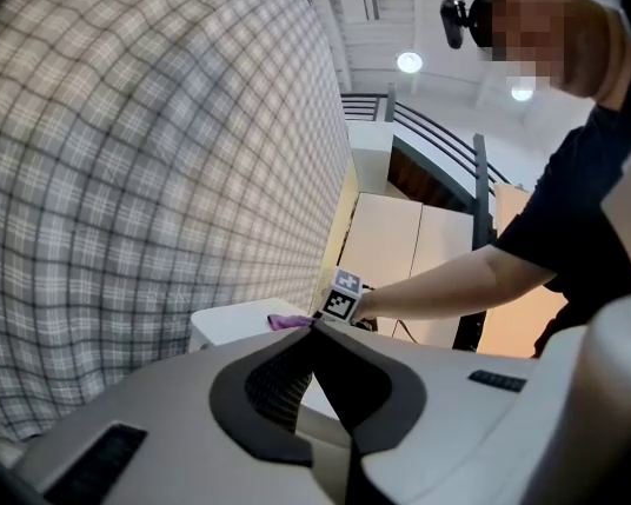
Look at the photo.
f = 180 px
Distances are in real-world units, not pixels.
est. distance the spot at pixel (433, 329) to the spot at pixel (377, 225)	146 cm
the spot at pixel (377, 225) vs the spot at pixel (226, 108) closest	the spot at pixel (226, 108)
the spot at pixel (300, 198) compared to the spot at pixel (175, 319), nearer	the spot at pixel (175, 319)
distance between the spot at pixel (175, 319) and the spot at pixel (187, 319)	4 cm
